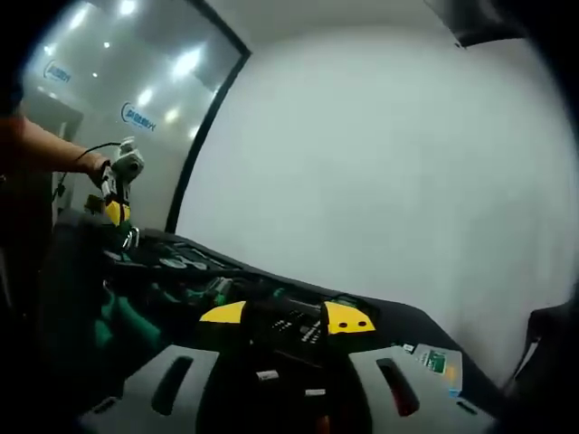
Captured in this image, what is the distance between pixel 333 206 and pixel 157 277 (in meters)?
0.574

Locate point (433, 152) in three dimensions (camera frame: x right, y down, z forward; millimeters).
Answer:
(539, -235, 526)

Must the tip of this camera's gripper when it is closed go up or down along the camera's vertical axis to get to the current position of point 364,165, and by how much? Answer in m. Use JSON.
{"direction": "up", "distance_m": 0.237}

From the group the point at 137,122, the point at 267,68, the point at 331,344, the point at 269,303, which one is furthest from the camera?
the point at 267,68

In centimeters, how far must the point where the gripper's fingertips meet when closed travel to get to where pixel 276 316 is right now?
11.7

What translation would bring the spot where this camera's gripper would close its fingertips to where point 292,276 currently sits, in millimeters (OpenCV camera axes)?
(8, 161, 541)

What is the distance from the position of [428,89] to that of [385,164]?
1.674ft

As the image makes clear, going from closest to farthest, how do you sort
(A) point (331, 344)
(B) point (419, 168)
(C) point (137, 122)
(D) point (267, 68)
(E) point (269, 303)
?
(A) point (331, 344) < (E) point (269, 303) < (B) point (419, 168) < (C) point (137, 122) < (D) point (267, 68)

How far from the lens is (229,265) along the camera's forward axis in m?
0.462

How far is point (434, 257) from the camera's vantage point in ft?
1.548

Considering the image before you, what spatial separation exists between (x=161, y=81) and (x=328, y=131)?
3.273 ft

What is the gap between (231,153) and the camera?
3.102ft

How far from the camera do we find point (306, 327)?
0.652 ft

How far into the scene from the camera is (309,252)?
661 mm

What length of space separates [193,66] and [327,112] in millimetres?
960

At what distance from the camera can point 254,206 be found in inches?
31.61

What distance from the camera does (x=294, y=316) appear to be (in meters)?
0.227

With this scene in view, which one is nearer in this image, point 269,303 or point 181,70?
point 269,303

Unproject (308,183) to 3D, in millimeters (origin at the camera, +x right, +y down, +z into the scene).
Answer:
(79, -122, 720)

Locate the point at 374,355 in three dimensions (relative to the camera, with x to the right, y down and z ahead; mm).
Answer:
(32, 52, 51)

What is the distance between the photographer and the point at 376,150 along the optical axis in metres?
0.628

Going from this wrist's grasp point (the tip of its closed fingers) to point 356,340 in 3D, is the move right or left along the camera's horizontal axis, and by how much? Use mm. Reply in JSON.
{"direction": "right", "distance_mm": 18}

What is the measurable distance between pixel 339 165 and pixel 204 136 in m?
0.906

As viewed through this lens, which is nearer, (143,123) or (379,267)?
(379,267)

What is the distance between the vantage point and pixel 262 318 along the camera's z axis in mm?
203

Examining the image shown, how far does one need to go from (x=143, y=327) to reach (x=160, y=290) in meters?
0.094

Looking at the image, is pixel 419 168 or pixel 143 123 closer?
pixel 419 168
